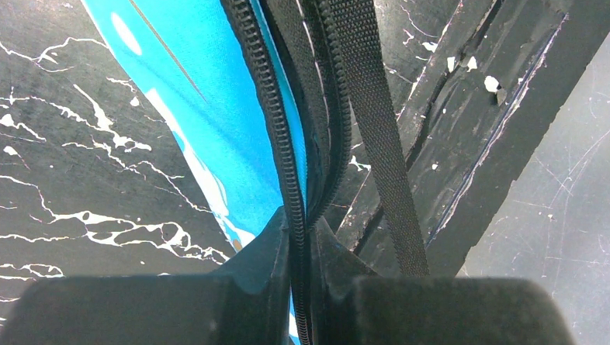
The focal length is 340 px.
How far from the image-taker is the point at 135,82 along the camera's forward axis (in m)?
0.24

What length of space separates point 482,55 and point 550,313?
322mm

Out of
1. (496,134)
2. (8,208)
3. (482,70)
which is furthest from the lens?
(496,134)

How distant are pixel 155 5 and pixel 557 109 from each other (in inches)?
14.53

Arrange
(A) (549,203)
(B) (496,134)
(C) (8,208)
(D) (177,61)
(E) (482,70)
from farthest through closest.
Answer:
(A) (549,203)
(B) (496,134)
(E) (482,70)
(C) (8,208)
(D) (177,61)

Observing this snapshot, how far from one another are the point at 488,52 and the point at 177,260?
0.33 m

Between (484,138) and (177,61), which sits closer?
(177,61)

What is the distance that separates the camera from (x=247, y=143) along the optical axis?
24.2 centimetres

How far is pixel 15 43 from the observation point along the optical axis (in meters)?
0.22

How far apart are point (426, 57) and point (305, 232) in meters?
0.23

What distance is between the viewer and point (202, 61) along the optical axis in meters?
0.22

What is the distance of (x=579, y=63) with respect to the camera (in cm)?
32.2

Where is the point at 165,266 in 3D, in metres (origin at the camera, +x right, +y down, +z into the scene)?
(-0.118, 0.079, 0.283)

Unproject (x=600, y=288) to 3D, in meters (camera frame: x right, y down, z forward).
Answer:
(0.386, 0.152, 0.433)

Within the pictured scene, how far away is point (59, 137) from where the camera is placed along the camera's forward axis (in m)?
0.24

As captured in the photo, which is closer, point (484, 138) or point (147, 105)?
point (147, 105)

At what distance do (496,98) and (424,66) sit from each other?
8.4 centimetres

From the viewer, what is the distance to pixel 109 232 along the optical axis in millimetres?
264

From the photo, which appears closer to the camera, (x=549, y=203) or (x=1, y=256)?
(x=1, y=256)

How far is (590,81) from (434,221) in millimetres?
207

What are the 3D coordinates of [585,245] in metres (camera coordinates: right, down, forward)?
(0.340, 0.088, 0.402)

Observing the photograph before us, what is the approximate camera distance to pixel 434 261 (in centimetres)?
35.0

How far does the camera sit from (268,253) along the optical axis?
94 mm
